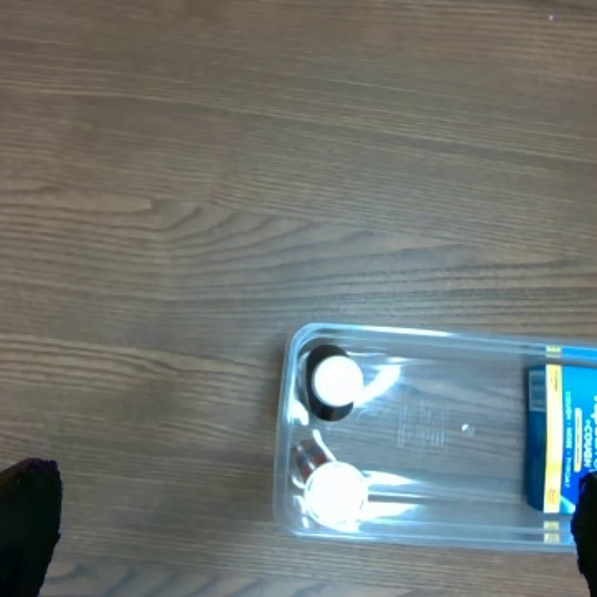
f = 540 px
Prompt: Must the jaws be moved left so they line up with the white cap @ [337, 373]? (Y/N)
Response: N

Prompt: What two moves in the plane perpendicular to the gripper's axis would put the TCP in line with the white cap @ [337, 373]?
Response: Right by 0.013 m, down by 0.108 m

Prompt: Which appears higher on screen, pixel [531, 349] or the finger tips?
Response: Pixel [531, 349]

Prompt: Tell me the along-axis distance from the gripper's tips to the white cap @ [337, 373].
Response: Approx. 0.198 m

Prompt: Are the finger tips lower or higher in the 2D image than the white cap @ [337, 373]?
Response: Lower

